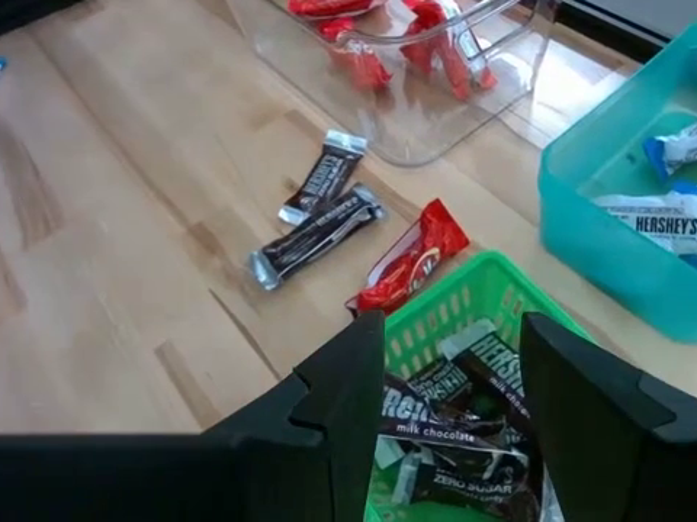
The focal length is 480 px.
In the camera image, which side of the candy at x=677, y=150, left or right, is the one farther from the gripper?
right
Which direction, right or left, would the candy at x=677, y=150 travel in this view if relocated farther from the gripper on the same side?
right
If this photo were rotated a quarter turn clockwise, which part would the green basket at x=487, y=290 end up in, top or bottom?
bottom
